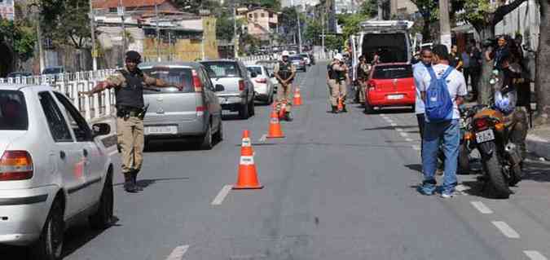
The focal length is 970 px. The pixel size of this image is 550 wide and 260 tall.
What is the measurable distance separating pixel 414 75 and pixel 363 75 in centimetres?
2195

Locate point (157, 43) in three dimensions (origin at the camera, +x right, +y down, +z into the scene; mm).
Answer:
(-9041, -6655, 74500)

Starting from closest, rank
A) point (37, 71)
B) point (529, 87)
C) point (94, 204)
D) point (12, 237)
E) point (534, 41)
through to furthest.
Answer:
point (12, 237) → point (94, 204) → point (529, 87) → point (534, 41) → point (37, 71)

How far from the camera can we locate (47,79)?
124ft

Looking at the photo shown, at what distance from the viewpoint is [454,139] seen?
1210 cm

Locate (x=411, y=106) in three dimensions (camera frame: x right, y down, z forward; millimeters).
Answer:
(4343, -754, 30859)

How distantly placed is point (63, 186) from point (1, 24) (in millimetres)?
49642

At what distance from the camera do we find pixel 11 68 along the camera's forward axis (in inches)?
2346

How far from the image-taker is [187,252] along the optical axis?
29.2ft

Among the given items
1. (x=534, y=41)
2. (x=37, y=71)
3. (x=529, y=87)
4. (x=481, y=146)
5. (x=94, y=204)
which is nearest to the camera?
(x=94, y=204)

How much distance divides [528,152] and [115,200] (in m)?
8.22

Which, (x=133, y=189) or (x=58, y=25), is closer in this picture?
(x=133, y=189)

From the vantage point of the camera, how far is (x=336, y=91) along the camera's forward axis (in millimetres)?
30375

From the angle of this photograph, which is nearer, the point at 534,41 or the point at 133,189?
the point at 133,189

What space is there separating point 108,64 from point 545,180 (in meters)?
67.1

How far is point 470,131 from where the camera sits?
41.4ft

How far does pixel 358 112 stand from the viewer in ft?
101

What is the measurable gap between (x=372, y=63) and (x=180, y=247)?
88.0ft

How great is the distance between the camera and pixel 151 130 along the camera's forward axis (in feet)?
62.1

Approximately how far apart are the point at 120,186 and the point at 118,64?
6633 cm

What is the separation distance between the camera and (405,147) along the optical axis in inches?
748

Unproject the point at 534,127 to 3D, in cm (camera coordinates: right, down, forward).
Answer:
(524, -5, 1956)

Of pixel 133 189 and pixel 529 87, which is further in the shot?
pixel 529 87
